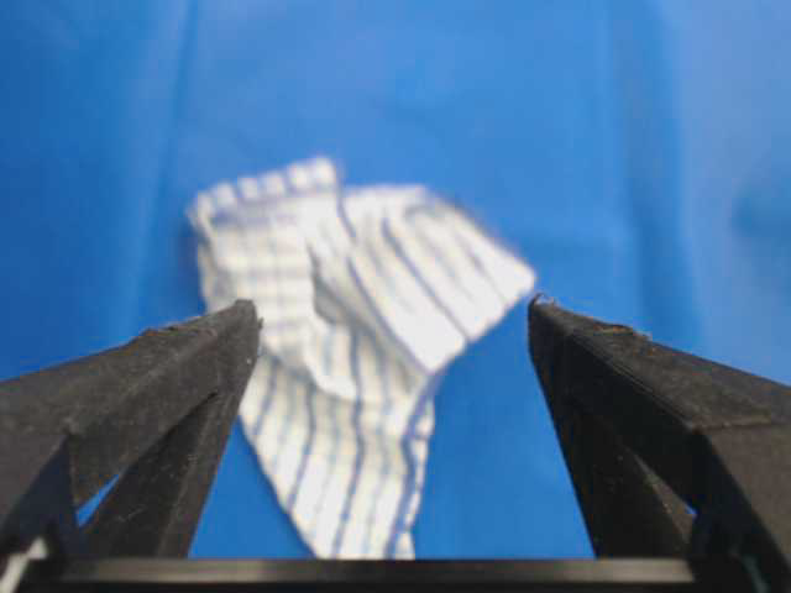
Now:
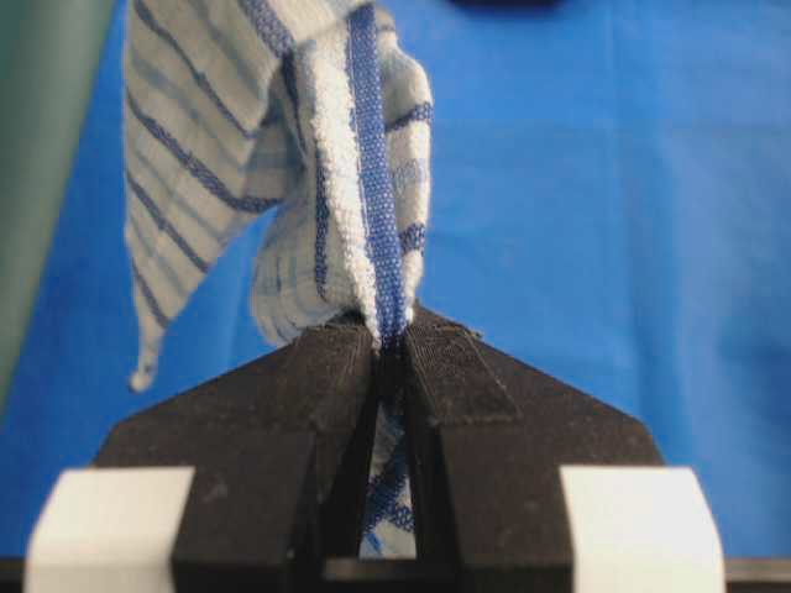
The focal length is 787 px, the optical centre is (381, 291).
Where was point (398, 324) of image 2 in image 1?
moved
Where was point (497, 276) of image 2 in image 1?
[503, 169]
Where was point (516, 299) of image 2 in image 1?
[526, 196]
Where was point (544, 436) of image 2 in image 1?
on the gripper
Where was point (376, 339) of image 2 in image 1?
moved
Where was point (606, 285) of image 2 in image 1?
[634, 178]
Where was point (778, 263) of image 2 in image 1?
out of view
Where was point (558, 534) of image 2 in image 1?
on the gripper
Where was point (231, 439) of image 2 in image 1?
on the gripper
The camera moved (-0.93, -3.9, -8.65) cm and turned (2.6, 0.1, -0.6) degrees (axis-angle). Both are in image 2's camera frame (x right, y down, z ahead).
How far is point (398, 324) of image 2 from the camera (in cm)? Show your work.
Match in image 1: it moved, so can't triangulate
Depth: about 13.3 cm
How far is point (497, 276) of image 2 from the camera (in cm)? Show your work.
Match in image 1: (503, 169)
Lens distortion: small
Corrected for the turn = (503, 169) rotated by (-2.6, -0.1, 0.6) degrees = (502, 207)
Parallax in y = 207 - 276 = -69 px
Pixels from centre = 207 - 291 = -84 px
Depth = (focal length * move down - pixels from centre * move ahead) / parallax = (787 * (-3.9) - (-84) * (-8.65)) / (-69) = (-3069.3 - 726.6) / (-69) = -3795.9 / (-69) = 55.0 cm
